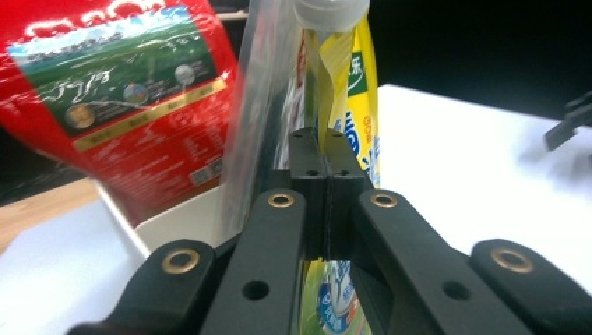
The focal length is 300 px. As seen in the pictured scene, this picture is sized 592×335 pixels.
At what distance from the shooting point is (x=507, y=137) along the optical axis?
490mm

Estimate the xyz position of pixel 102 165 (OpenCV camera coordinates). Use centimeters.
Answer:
(-12.7, -0.2, 19.8)

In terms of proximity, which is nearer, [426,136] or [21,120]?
[21,120]

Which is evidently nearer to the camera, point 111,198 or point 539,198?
point 111,198

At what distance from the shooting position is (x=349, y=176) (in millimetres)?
86

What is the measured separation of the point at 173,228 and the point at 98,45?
0.134 m

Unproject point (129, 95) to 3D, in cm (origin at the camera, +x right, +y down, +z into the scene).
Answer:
(-11.0, -4.8, 19.9)

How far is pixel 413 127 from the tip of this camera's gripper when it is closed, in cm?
45.6

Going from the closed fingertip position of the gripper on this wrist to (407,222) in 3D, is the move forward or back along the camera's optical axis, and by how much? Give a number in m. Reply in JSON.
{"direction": "back", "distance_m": 0.039}

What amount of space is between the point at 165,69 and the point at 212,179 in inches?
3.53

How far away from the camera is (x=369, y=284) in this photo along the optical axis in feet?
0.252

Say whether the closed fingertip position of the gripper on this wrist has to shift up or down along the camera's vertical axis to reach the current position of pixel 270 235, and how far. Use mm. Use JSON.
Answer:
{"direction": "down", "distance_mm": 19}

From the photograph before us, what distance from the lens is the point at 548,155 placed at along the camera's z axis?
43.9cm

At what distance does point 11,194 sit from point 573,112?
78.49 inches

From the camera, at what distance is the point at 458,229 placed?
0.985ft

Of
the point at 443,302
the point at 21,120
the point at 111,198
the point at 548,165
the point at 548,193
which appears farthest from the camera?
the point at 548,165

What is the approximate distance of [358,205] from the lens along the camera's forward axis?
77 millimetres

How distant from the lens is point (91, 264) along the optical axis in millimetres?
258

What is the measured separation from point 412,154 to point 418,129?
99 millimetres

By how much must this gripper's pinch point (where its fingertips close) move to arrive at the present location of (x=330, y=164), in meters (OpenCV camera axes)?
(0.006, 0.003, -0.014)

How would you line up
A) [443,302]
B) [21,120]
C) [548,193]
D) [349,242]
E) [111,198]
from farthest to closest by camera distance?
1. [548,193]
2. [111,198]
3. [21,120]
4. [349,242]
5. [443,302]

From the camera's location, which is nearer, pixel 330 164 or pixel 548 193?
pixel 330 164

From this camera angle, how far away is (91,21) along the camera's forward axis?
191mm

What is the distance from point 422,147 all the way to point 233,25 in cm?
123.4

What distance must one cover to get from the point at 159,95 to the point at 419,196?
0.939 feet

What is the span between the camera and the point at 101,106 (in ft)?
0.628

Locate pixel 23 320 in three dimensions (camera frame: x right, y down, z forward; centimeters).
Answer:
(-19.4, 10.8, 21.4)
